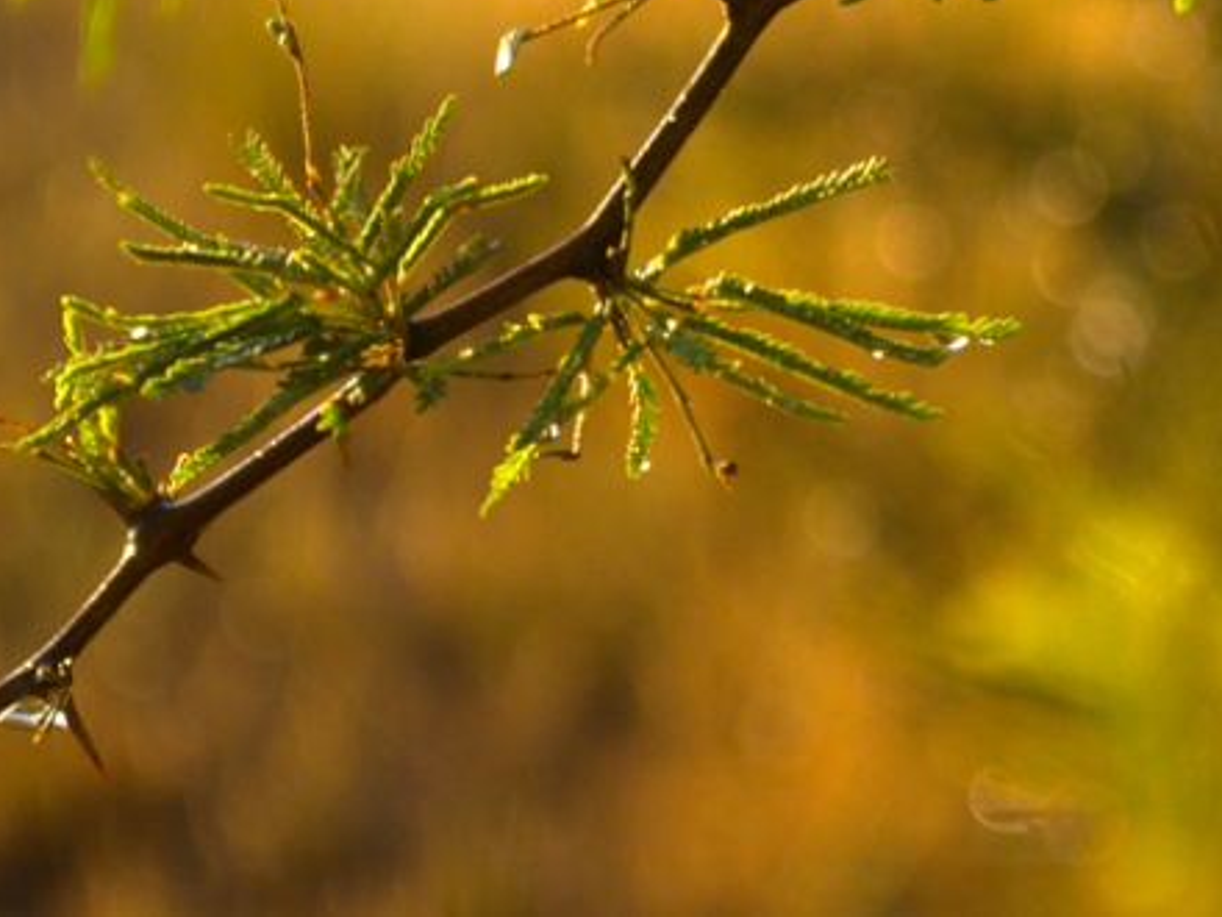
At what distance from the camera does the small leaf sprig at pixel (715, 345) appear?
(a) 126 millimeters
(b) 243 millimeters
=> b
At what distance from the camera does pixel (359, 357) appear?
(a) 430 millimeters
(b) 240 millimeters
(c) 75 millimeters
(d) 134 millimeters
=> b
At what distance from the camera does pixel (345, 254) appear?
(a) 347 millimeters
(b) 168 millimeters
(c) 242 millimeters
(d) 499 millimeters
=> c
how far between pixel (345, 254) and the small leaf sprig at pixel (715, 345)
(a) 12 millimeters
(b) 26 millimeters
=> b
